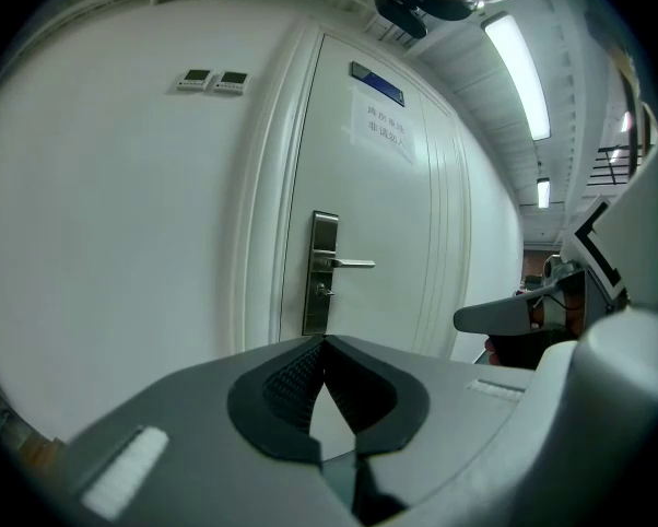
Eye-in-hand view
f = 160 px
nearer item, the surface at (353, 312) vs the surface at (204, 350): The surface at (204, 350)
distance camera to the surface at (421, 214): 58.7cm
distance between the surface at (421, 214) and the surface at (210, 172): 69.4cm
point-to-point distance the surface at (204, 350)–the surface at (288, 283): 26.3cm
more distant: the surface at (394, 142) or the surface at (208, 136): The surface at (394, 142)
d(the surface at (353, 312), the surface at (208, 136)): 60.5cm
